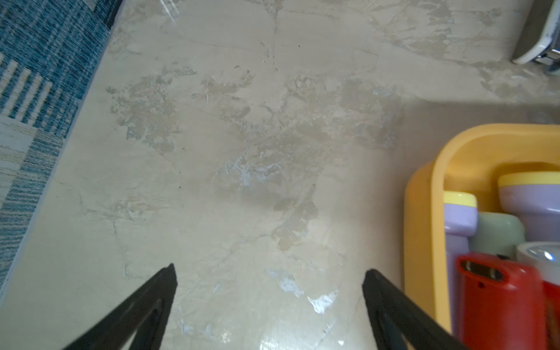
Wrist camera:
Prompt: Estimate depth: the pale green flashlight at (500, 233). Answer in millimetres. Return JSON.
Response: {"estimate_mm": 154}

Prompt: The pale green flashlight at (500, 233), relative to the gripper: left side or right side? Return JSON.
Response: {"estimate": "right"}

